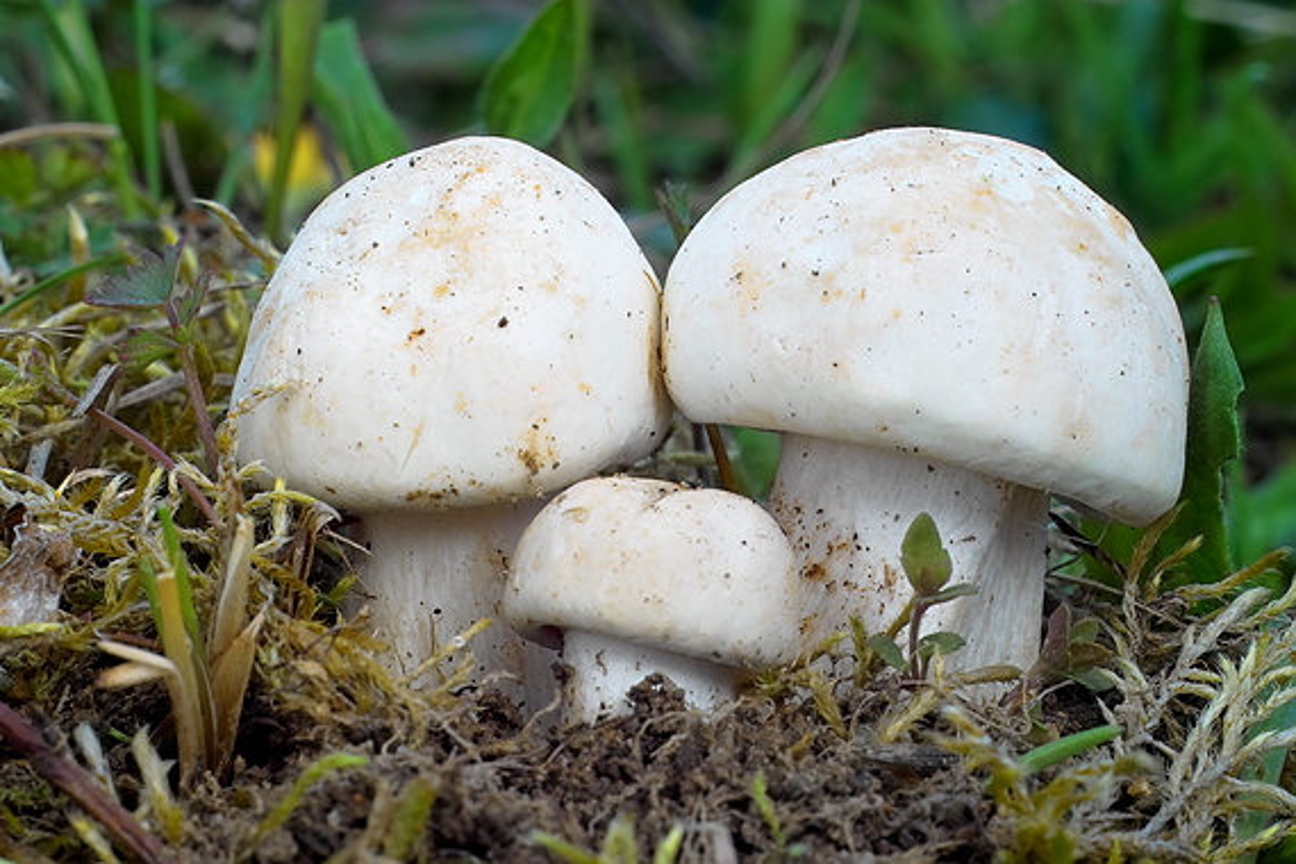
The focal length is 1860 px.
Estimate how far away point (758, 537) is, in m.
0.224
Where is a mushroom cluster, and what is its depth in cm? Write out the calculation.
Position in the image: (751, 328)
Edges: (239, 424), (1181, 376)
Apparent size = sqrt((1181 - 239)^2 + (424 - 376)^2) = 943 px
Physical size ≈ 11.5 cm
Depth = focal length * physical size / apparent size = 1860 * 11.5 / 943 = 22.7 cm
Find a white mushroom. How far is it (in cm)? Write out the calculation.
Position in the image: (451, 371)
Edges: (401, 667), (505, 144)
Apparent size = sqrt((505 - 401)^2 + (667 - 144)^2) = 533 px
Physical size ≈ 6.6 cm
Depth = focal length * physical size / apparent size = 1860 * 6.6 / 533 = 23.0 cm
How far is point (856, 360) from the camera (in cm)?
22.0
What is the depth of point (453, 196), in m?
0.239
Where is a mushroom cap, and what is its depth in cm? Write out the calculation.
Position in the image: (940, 319)
Edges: (680, 251), (1185, 383)
Apparent size = sqrt((1185 - 680)^2 + (383 - 251)^2) = 522 px
Physical size ≈ 6.3 cm
Depth = focal length * physical size / apparent size = 1860 * 6.3 / 522 = 22.4 cm
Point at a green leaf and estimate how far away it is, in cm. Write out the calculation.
Position in the image: (1208, 455)
Edges: (1197, 583), (1217, 301)
Apparent size = sqrt((1217 - 1197)^2 + (583 - 301)^2) = 283 px
Physical size ≈ 3.8 cm
Depth = focal length * physical size / apparent size = 1860 * 3.8 / 283 = 25.0 cm
